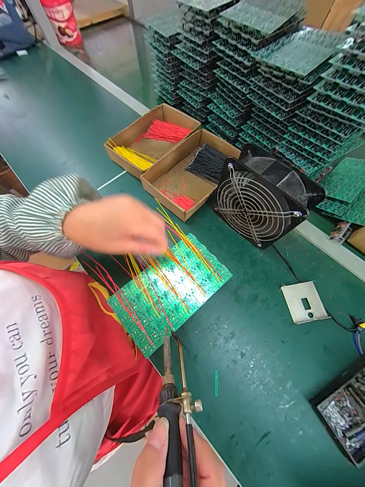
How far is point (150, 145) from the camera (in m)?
0.420
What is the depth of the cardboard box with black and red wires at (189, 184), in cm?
40.4
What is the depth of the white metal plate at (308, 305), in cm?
30.8
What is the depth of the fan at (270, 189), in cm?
30.9
